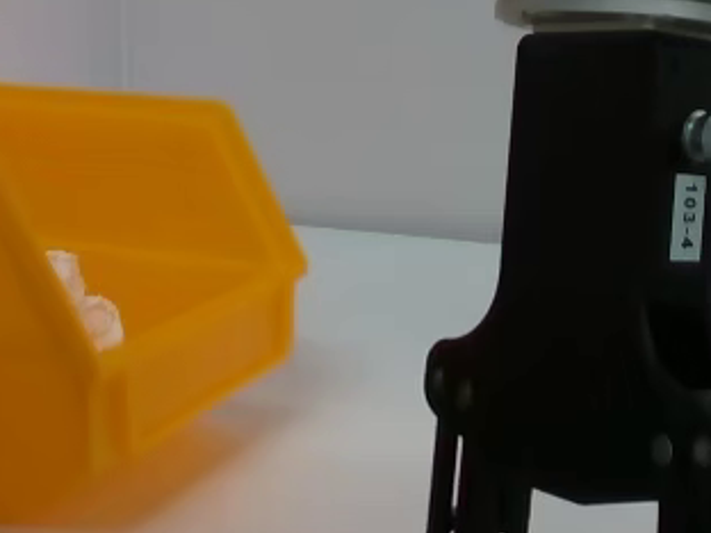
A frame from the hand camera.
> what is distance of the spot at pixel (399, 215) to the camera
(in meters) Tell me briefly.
The spot at pixel (399, 215) sits 0.881 meters from the camera.
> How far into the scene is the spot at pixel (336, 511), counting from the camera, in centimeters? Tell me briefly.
The estimated depth of the spot at pixel (336, 511) from the camera is 47.1 centimeters.
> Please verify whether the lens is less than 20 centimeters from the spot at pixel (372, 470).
No
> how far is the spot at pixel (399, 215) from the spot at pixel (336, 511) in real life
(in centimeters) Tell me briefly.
distance from the spot at pixel (336, 511) to the spot at pixel (399, 215) is roughly 42.6 centimeters
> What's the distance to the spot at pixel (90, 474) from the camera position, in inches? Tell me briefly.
The camera is separated from the spot at pixel (90, 474) by 17.1 inches.
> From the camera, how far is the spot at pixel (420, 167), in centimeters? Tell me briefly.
From the viewpoint of this photo, the spot at pixel (420, 167) is 87.0 centimeters away.
